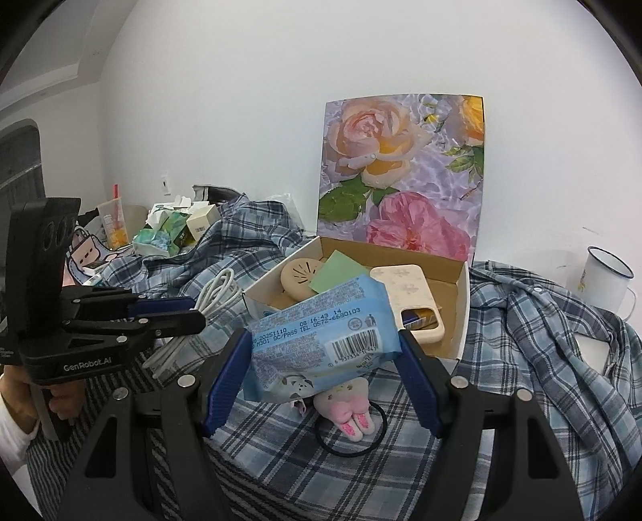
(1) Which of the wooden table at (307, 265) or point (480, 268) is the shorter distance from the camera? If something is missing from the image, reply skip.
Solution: skip
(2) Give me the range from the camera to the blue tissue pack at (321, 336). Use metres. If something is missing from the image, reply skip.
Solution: 0.099 m
